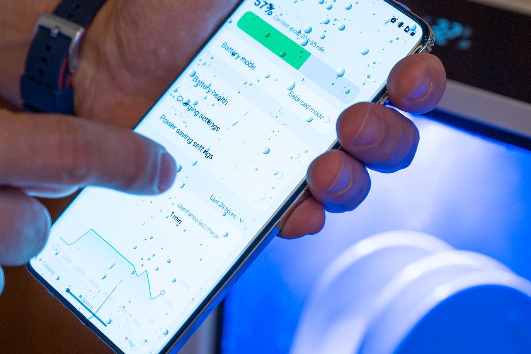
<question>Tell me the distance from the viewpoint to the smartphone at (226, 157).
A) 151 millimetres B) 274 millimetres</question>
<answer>B) 274 millimetres</answer>
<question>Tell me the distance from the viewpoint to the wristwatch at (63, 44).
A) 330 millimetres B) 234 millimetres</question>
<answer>A) 330 millimetres</answer>
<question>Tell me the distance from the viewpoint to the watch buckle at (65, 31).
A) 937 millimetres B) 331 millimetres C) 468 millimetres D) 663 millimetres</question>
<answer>B) 331 millimetres</answer>
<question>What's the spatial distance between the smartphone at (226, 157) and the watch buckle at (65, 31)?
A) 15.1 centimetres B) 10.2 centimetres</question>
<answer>B) 10.2 centimetres</answer>
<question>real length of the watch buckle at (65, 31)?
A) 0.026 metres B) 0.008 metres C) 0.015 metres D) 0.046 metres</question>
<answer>A) 0.026 metres</answer>
